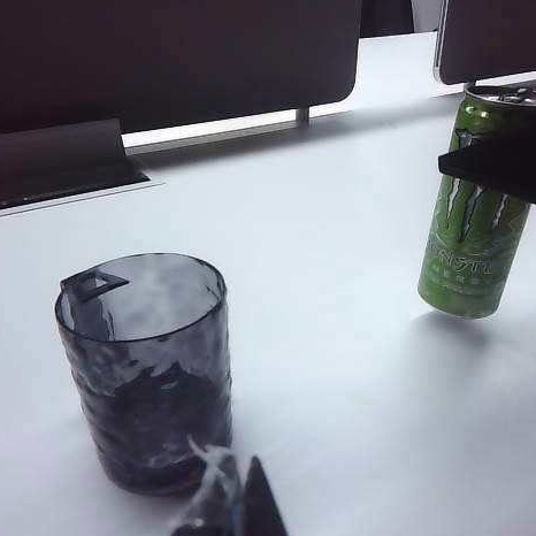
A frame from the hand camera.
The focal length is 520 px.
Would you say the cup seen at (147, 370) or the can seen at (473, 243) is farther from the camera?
can
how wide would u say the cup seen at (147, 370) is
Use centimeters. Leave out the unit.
7.2
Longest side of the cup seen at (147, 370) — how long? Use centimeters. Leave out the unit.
12.1
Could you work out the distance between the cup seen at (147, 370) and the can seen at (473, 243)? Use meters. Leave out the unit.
0.213
